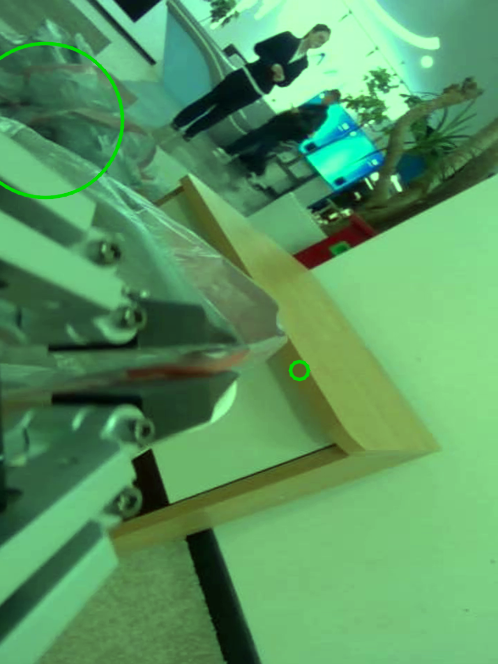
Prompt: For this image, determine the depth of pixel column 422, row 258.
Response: ~691 mm

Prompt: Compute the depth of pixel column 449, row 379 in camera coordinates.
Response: ~614 mm

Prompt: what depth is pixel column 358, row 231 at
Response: ~938 mm

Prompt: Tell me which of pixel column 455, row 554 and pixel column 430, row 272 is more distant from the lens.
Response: pixel column 430, row 272

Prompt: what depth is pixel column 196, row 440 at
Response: ~362 mm

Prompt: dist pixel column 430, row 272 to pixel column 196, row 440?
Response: ~502 mm

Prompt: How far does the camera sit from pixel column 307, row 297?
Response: ~548 mm

